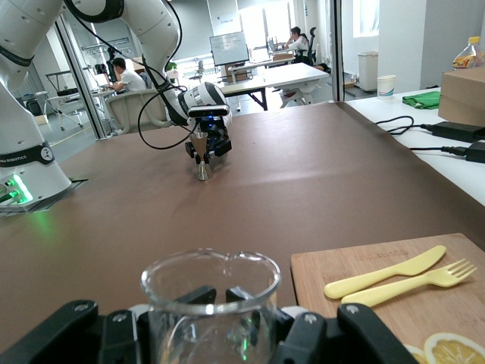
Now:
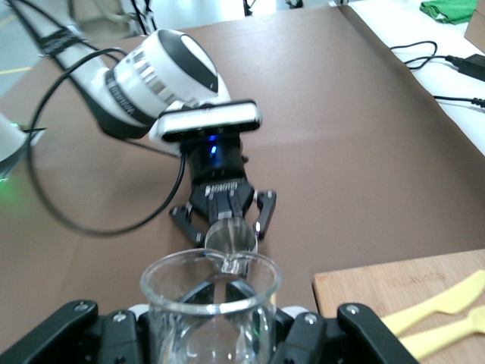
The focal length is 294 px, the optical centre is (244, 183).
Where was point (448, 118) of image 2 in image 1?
[421, 161]
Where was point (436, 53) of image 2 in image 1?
[413, 124]
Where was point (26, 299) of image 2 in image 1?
[41, 282]
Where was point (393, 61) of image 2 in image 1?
[378, 130]
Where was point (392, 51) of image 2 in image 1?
[377, 124]
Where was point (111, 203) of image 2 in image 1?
[129, 221]
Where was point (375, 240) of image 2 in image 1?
[350, 237]
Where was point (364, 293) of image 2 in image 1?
[333, 264]
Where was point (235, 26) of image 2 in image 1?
[251, 117]
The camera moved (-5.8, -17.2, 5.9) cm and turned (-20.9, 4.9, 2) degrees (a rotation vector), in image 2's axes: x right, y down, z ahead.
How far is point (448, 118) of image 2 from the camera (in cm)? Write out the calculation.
In image 1: (421, 161)
Lens distortion: small
Corrected for the turn = (421, 161) rotated by (20.9, -4.9, -2) degrees = (401, 42)
Shift in y = 42 - 118 = -76 px
Pixels from centre = 42 - 183 = -141 px
Depth = (focal length × move down - pixels from centre × move ahead) / shift = (294 × (-17.2) - (-141) × 5.9) / (-76) = (-5056.8 - (-831.9)) / (-76) = -4224.9 / (-76) = 55.6 cm
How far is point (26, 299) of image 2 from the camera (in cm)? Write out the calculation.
In image 1: (41, 282)
Lens distortion: small
Corrected for the turn = (41, 282) rotated by (20.9, -4.9, -2) degrees = (17, 181)
Shift in y = 181 - 299 = -118 px
Pixels from centre = 181 - 183 = -2 px
Depth = (focal length × move down - pixels from centre × move ahead) / shift = (294 × (-17.2) - (-2) × 5.9) / (-118) = (-5056.8 - (-11.8)) / (-118) = -5045 / (-118) = 42.8 cm
